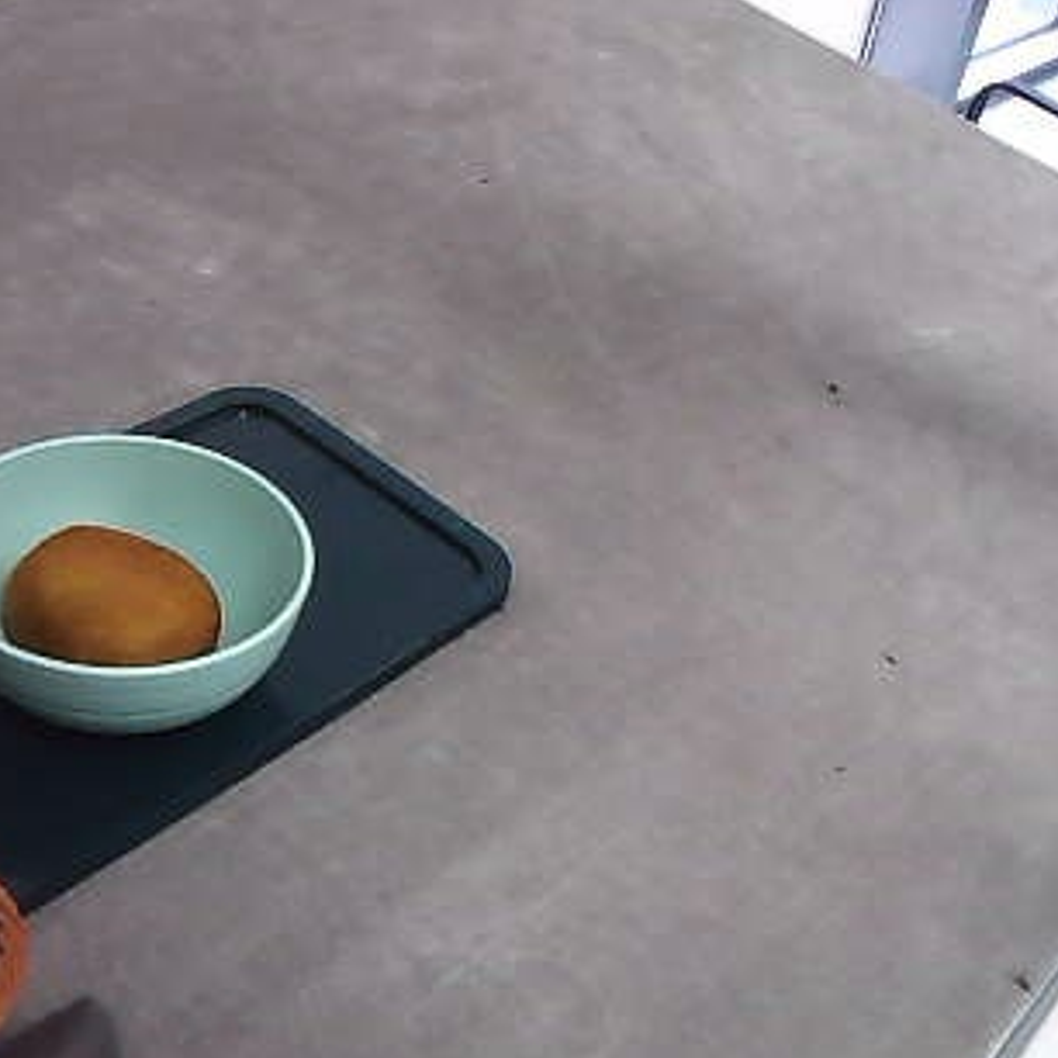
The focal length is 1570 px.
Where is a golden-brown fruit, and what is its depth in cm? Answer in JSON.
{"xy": [115, 596], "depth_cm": 51.8}
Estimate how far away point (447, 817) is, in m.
0.548
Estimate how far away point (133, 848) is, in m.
0.510
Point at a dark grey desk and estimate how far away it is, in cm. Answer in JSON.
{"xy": [717, 454], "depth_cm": 74.0}
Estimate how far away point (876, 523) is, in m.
0.731
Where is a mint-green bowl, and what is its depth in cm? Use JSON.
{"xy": [129, 696], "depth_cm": 49.6}
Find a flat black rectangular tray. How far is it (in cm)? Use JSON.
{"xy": [388, 575], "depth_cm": 62.5}
